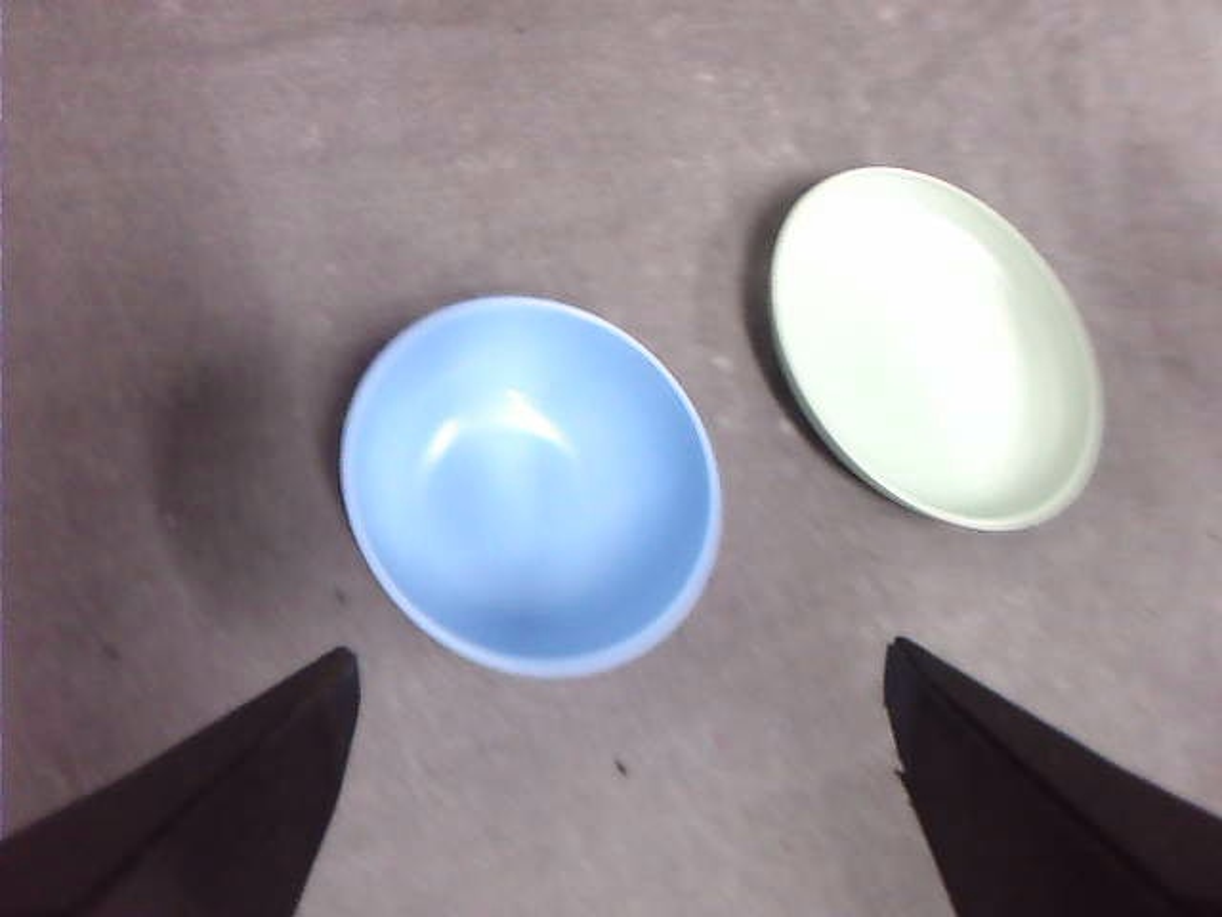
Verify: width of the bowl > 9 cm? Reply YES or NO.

YES

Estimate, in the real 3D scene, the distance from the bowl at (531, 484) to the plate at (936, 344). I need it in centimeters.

Approximately 24.9 cm

